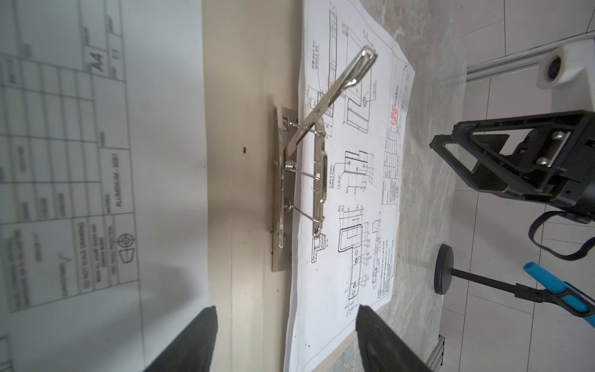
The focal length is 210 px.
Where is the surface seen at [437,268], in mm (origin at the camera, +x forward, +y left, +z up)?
(485, -351, -156)

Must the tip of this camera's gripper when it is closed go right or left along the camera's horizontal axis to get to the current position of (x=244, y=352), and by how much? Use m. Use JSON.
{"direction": "left", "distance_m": 0.026}

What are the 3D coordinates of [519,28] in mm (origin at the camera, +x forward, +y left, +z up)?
(459, -512, 349)

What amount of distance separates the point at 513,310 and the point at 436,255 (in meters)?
0.275

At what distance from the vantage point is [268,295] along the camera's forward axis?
139 millimetres

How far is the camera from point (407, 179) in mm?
309

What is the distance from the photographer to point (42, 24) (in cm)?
6.7

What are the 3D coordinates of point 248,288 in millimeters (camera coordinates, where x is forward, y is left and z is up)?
(128, 24, -53)

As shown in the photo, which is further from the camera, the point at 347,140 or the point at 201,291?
the point at 347,140

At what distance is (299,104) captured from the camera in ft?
0.467

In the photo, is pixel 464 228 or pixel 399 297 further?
pixel 464 228

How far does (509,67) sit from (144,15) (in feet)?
2.728

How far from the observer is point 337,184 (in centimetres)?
18.3

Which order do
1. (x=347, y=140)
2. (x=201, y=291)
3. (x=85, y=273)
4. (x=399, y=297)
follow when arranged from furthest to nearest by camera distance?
(x=399, y=297) → (x=347, y=140) → (x=201, y=291) → (x=85, y=273)

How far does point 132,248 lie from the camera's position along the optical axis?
0.087 m

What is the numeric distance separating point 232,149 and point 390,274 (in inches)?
10.69

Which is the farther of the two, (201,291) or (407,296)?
(407,296)

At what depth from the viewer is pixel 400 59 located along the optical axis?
0.259 m

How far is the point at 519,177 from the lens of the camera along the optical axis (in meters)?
0.192

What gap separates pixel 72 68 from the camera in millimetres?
72

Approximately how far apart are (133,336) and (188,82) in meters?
0.108

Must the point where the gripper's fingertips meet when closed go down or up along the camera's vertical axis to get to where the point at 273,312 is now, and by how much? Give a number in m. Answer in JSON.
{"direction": "down", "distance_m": 0.023}

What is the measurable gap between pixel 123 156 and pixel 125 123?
0.012 metres

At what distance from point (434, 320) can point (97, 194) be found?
2.324ft

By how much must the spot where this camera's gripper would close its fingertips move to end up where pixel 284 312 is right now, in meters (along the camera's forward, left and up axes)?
(0.056, 0.002, -0.027)

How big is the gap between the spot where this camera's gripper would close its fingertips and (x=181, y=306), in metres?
0.052

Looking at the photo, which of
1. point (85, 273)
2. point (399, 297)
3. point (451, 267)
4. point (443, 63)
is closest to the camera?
point (85, 273)
